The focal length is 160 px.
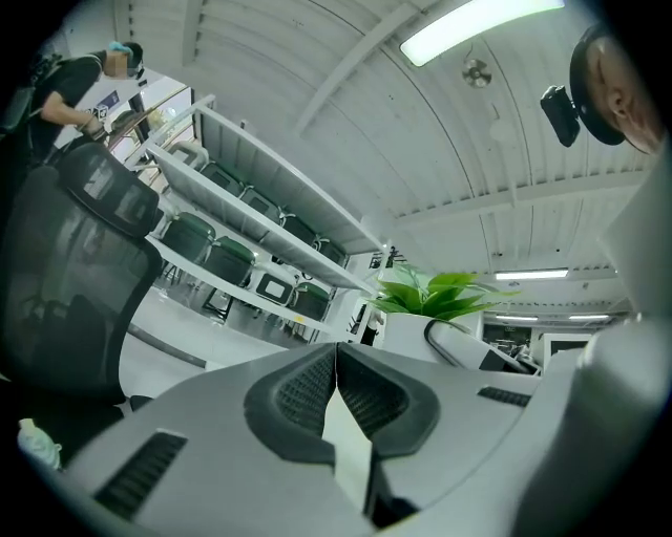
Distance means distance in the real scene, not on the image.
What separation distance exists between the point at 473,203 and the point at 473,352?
7.595ft

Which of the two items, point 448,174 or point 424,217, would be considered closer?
point 448,174

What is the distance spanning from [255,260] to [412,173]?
6.547 ft

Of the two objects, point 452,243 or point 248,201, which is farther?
point 452,243

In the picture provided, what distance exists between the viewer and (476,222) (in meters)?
1.85

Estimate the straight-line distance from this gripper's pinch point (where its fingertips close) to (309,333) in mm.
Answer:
4365

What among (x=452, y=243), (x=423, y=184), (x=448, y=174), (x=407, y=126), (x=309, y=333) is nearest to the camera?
(x=407, y=126)

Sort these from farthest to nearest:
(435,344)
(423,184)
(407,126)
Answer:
(423,184)
(407,126)
(435,344)

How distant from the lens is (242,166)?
1.11 m

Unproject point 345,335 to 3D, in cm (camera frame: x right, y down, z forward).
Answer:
(8.5, 55.8, 119.0)

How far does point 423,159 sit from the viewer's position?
1484 millimetres

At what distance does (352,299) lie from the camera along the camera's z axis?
1.83 metres

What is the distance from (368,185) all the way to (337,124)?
940 mm

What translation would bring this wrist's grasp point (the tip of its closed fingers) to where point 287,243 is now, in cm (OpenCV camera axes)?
(-35.2, -20.2, 99.9)

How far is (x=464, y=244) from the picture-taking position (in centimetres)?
234.3

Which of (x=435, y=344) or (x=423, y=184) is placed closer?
(x=435, y=344)

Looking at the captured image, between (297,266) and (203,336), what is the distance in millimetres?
1038

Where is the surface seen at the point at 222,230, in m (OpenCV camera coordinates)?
(-0.999, -0.304, 1.220)

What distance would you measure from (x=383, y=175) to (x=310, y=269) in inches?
61.85

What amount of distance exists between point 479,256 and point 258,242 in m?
3.54

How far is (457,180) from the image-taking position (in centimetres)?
149.9

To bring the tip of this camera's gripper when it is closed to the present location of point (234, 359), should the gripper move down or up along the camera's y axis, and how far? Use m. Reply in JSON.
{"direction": "down", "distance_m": 0.515}

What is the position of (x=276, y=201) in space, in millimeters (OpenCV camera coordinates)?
(-417, -448, 1056)

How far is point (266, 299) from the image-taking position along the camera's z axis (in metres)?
1.00

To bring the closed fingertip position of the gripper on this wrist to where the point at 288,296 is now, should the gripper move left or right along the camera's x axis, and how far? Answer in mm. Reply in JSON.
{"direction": "left", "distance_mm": 344}

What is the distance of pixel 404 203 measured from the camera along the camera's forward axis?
2.21 meters

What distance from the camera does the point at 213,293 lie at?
8.379 ft
